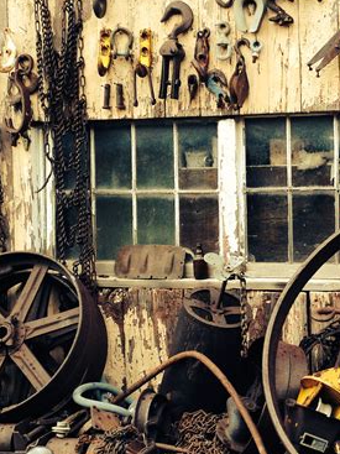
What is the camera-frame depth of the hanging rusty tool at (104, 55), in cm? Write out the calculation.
Edges: (107, 29), (104, 76)
Physical size across the line of sight ≈ 32.1 cm
Apparent size = √((107 - 104)² + (76 - 29)²) = 47 px
Focal length ≈ 990 px
Depth = focal length · physical size / apparent size = 990 · 32.1 / 47 = 676.1 cm
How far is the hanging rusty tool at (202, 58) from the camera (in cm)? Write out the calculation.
Edges: (203, 28), (201, 82)
Physical size across the line of sight ≈ 36.1 cm
Apparent size = √((203 - 201)² + (82 - 28)²) = 54 px
Depth = focal length · physical size / apparent size = 990 · 36.1 / 54 = 661.8 cm
